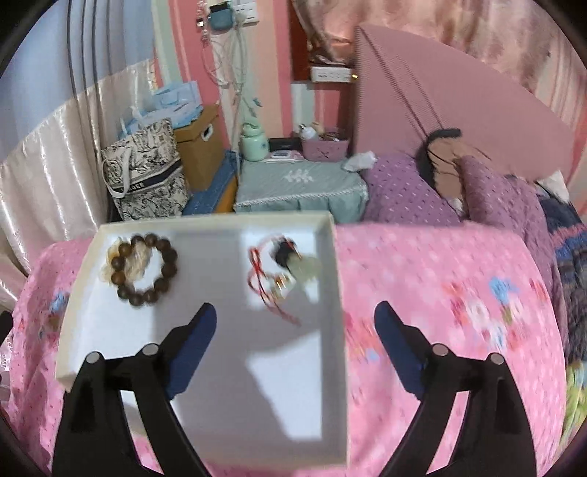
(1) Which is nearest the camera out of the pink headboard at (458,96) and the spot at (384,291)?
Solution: the spot at (384,291)
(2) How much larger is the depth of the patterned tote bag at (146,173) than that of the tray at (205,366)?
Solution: 0.351 meters
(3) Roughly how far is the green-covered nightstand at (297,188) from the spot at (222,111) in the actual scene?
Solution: 0.473 meters
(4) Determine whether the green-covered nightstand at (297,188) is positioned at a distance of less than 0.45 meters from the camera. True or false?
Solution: false
